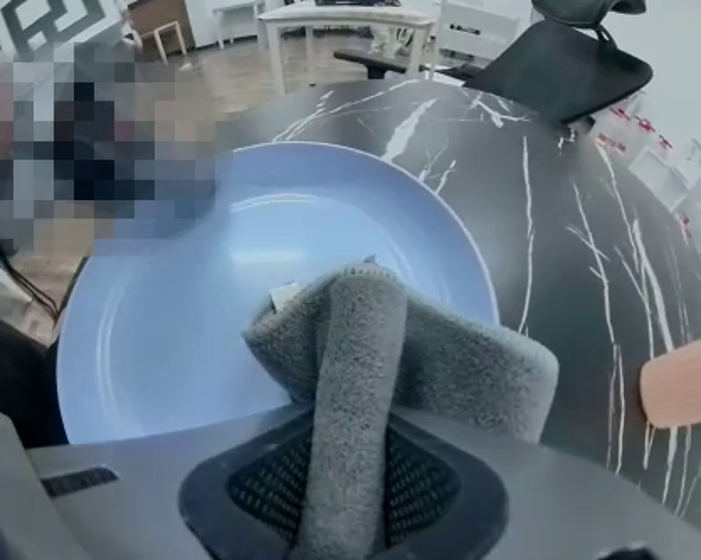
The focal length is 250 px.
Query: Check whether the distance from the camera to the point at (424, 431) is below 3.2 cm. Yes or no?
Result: no
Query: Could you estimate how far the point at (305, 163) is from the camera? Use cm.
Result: 19 cm
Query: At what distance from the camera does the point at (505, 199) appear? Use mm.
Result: 210 mm
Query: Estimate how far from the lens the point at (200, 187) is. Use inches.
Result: 7 in
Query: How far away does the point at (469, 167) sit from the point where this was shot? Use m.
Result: 0.23 m
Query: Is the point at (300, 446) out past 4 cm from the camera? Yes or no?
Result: yes
